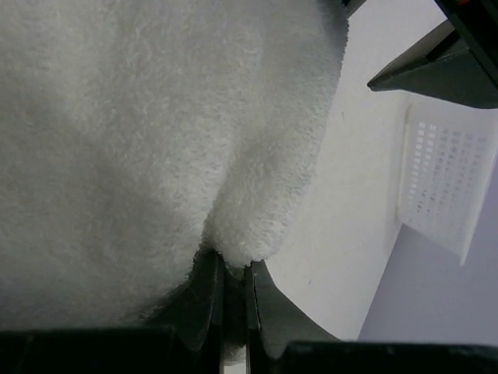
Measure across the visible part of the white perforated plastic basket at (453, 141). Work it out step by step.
Actual size ≈ 10.9 cm
Opposite edges: (403, 162), (488, 187)
Size in the image = √((488 − 403)² + (187 − 162)²) = 89 px
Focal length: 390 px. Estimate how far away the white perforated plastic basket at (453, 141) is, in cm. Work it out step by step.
Distance = focal length × actual size / size in the image = 390 × 10.9 / 89 = 47.8 cm
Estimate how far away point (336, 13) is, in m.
0.124
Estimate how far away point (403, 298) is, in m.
0.654
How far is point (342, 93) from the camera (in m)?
0.299
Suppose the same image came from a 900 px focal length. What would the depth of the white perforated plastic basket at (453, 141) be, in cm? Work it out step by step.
Distance = focal length × actual size / size in the image = 900 × 10.9 / 89 = 110.2 cm
